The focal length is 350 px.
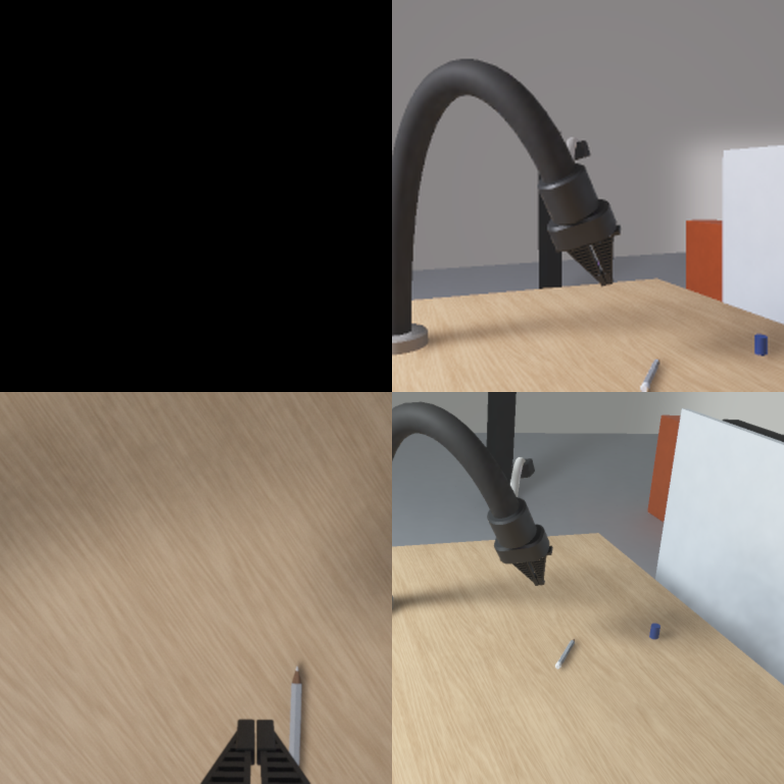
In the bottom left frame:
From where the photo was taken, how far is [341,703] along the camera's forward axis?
0.277 meters

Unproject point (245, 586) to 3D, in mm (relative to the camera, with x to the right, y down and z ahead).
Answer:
(39, -2, 275)

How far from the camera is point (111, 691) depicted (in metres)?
0.256

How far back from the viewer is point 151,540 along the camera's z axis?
0.881 ft

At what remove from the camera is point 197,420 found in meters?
0.281

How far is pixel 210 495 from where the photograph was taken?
0.910 ft

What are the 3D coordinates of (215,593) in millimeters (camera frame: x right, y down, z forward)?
(16, 4, 271)

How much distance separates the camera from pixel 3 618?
252 mm

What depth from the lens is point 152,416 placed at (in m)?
0.277

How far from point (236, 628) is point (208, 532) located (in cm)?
7.8

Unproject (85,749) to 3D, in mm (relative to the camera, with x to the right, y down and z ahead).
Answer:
(-73, 108, 250)

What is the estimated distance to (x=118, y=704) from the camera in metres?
0.256

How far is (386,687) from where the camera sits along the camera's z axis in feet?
0.929
